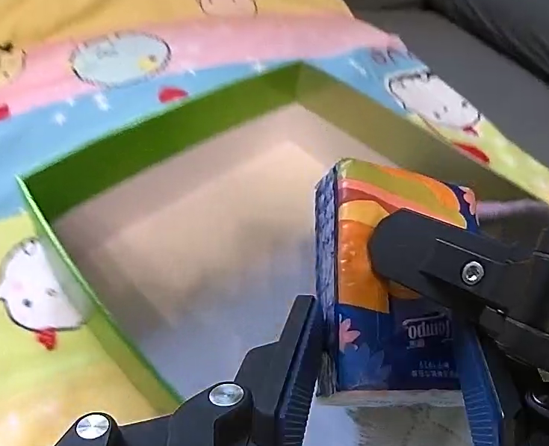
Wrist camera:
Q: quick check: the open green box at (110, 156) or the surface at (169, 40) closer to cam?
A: the open green box at (110, 156)
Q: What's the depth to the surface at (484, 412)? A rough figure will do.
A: approximately 8 centimetres
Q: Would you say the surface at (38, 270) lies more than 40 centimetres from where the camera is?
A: nope
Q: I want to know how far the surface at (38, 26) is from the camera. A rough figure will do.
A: approximately 41 centimetres
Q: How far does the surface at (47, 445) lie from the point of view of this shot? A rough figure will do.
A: approximately 18 centimetres
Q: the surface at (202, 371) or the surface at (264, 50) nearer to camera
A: the surface at (202, 371)
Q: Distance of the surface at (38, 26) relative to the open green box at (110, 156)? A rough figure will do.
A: approximately 30 centimetres
